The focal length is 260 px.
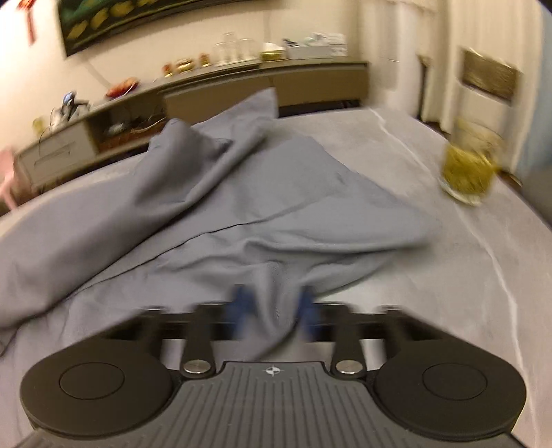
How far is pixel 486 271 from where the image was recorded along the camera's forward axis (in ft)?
0.482

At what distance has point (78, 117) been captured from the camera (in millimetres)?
1034

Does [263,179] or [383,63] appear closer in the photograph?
[263,179]

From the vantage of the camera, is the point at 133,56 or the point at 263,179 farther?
the point at 133,56

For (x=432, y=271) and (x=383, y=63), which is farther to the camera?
(x=383, y=63)

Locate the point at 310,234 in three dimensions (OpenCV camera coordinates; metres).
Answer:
(0.024, 0.001, 0.172)

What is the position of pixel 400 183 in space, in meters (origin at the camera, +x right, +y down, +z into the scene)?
(0.127, -0.050, 0.237)

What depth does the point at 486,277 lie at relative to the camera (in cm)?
14.3

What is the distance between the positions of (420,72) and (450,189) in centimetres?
154.9

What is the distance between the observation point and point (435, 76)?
1.162 metres

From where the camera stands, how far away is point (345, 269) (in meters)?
0.153

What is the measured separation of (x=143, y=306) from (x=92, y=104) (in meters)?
1.732

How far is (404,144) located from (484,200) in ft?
0.426

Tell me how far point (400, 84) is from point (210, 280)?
1.626 meters

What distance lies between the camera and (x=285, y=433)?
40mm

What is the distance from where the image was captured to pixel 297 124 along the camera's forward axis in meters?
0.350

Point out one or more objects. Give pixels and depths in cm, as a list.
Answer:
- jar (469, 169): 18.9 cm

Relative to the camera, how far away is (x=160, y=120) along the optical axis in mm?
1260
